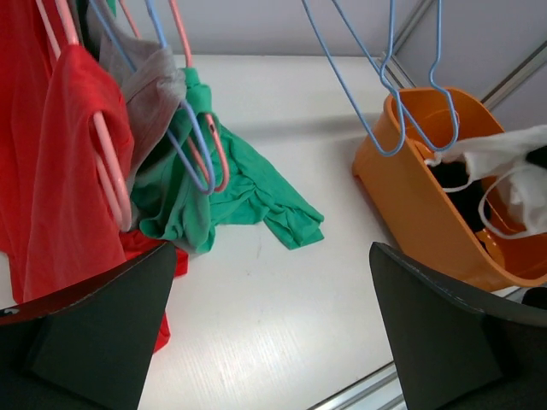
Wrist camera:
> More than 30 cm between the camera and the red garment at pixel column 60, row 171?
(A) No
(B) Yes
(A) No
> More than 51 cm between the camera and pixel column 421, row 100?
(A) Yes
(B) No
(A) Yes
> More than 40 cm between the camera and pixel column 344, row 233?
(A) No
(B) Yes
(B) Yes
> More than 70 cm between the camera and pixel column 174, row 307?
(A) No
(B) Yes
(A) No
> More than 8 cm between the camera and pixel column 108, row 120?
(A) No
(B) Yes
(B) Yes
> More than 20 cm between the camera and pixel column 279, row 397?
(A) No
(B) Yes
(B) Yes
